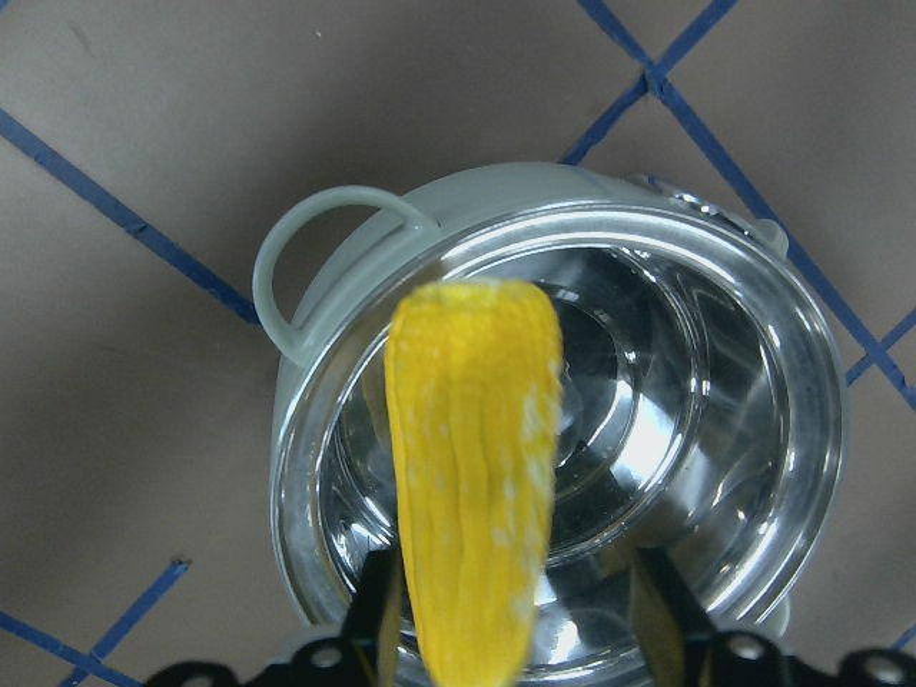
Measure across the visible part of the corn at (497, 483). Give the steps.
Physical span ~ 5.3 cm
Edges: (397, 483), (553, 483)
Span in pixels = 553 - 397 = 156 px
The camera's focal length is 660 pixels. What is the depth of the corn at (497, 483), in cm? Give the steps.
Depth = focal length * physical span / span in pixels = 660 * 5.3 / 156 = 22.4 cm
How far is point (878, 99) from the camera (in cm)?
37.6
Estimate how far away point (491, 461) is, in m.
0.217
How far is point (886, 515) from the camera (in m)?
0.480
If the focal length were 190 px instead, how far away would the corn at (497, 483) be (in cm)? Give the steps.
Depth = focal length * physical span / span in pixels = 190 * 5.3 / 156 = 6.5 cm
